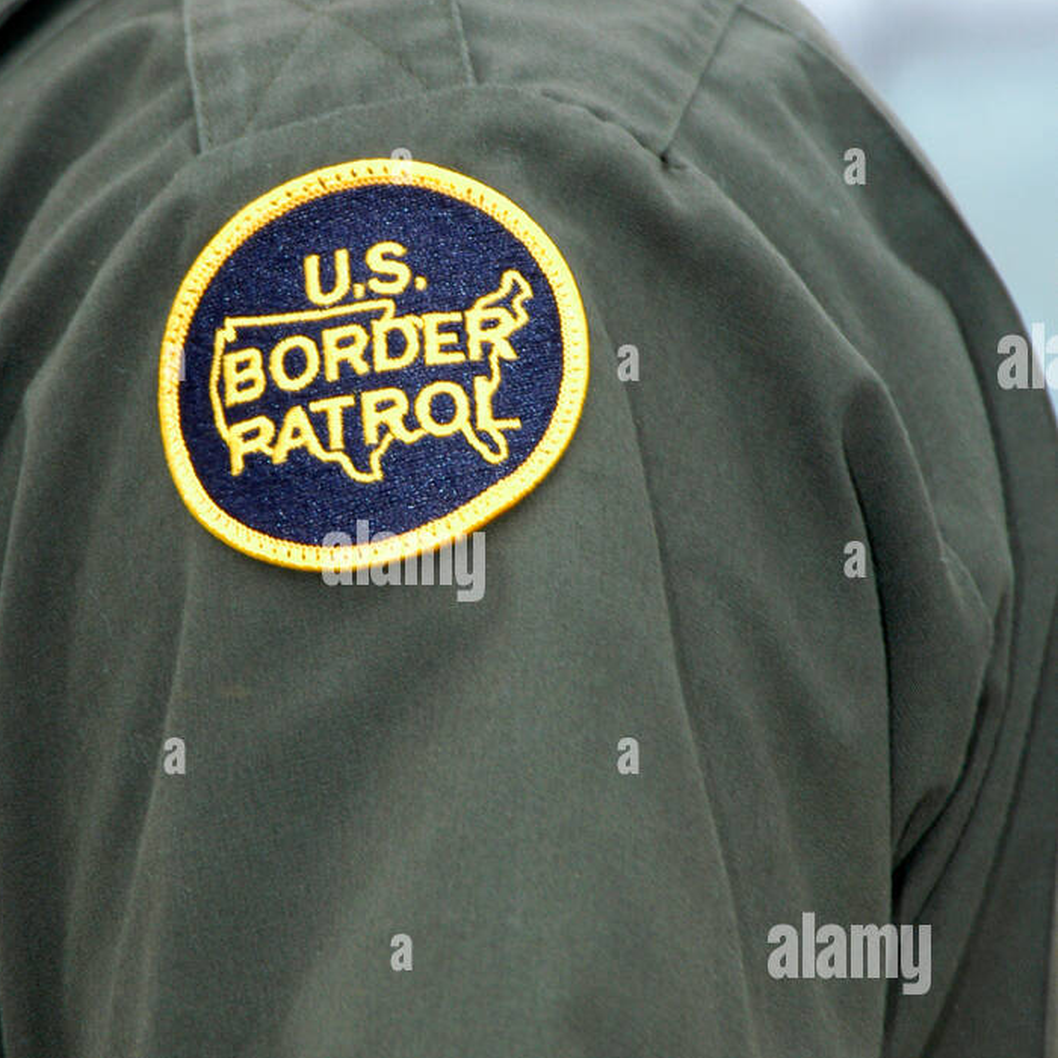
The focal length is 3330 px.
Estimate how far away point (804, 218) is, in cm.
75.6
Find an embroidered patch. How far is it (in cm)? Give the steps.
Position in the image: (369, 363)
Edge pixels: (176, 481), (558, 254)
Apparent size = sqrt((558 - 176)^2 + (481 - 254)^2) = 444 px
True size ≈ 9.1 cm
Depth = focal length * true size / apparent size = 3330 * 9.1 / 444 = 68.2 cm
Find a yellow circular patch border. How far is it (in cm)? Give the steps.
Position in the image: (458, 514)
Edge pixels: (176, 485), (558, 254)
Apparent size = sqrt((558 - 176)^2 + (485 - 254)^2) = 446 px
True size ≈ 9.2 cm
Depth = focal length * true size / apparent size = 3330 * 9.2 / 446 = 68.7 cm
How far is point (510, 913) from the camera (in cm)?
64.7
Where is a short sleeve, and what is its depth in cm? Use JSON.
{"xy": [476, 865], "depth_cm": 65.0}
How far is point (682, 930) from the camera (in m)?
0.66
